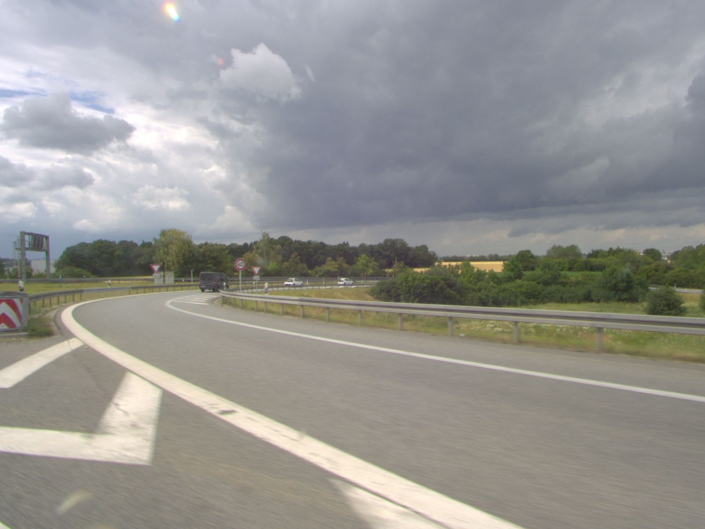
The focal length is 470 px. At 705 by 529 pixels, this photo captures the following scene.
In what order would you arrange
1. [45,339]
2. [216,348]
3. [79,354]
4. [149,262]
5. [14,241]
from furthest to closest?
[14,241] → [149,262] → [45,339] → [216,348] → [79,354]

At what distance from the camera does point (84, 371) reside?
732cm

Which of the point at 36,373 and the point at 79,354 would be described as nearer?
the point at 36,373

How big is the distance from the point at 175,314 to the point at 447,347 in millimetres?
14013

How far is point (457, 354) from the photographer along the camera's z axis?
9145mm

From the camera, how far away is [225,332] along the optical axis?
1330cm

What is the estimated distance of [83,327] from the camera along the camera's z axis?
14055 mm

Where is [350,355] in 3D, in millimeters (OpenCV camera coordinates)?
(-27, 1711, 9120)

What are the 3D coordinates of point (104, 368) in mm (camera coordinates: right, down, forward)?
(-3956, 1590, 7580)

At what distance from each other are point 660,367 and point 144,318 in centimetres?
1652

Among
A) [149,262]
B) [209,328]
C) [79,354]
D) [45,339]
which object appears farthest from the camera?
[149,262]

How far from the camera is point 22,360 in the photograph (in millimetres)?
8150

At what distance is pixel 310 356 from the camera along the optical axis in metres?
9.02

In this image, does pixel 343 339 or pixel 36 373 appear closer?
pixel 36 373

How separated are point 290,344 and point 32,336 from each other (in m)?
6.33

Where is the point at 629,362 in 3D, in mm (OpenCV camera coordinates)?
(5024, 1716, 8217)

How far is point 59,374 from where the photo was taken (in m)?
7.07

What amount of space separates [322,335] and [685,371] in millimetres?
8016

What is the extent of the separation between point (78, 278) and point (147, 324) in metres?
70.6

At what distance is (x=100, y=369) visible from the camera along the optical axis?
745 centimetres

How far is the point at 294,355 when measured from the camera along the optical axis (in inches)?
358

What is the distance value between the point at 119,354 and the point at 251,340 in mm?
3076

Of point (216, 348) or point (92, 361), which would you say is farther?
point (216, 348)
